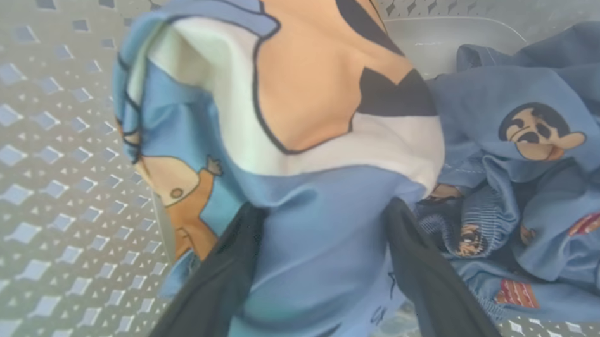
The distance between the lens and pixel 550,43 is 13 cm.
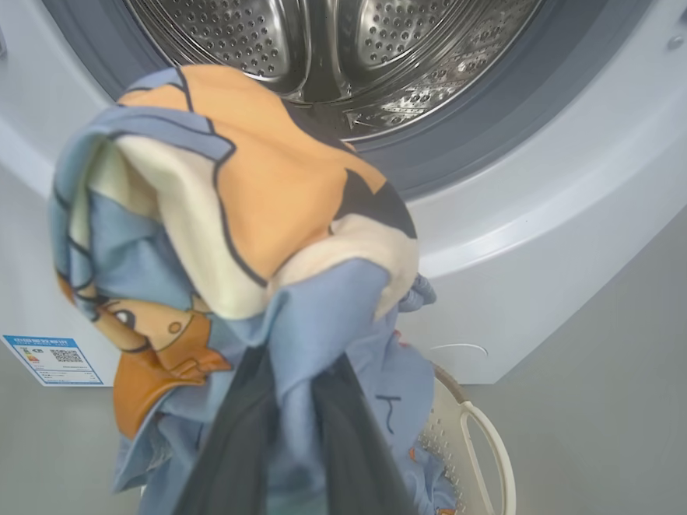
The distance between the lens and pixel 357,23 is 50 cm.
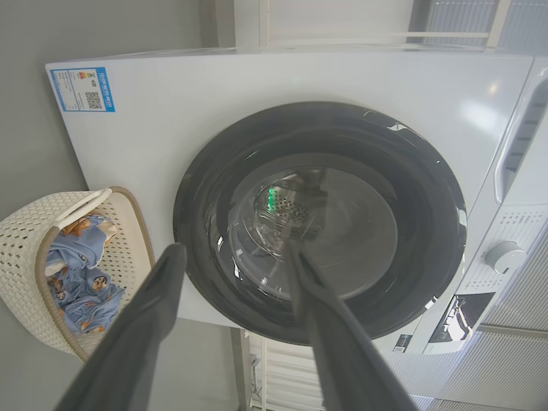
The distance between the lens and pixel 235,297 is 57 cm.
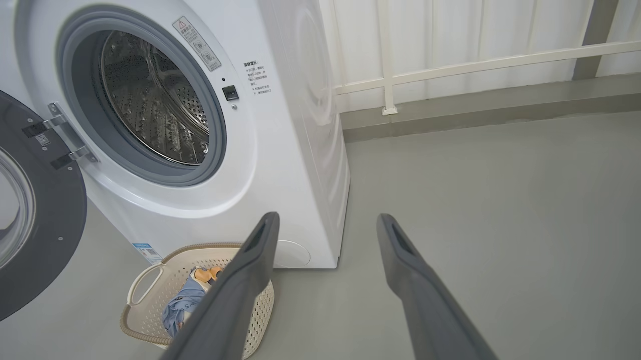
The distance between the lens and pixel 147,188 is 56 cm.
